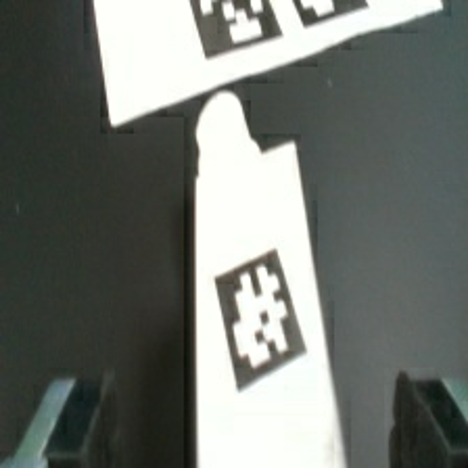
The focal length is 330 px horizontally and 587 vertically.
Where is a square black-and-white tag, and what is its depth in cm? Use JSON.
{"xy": [262, 329], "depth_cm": 8.7}
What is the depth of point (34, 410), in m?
0.110
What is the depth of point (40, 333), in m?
0.120
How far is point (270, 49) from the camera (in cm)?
18.8
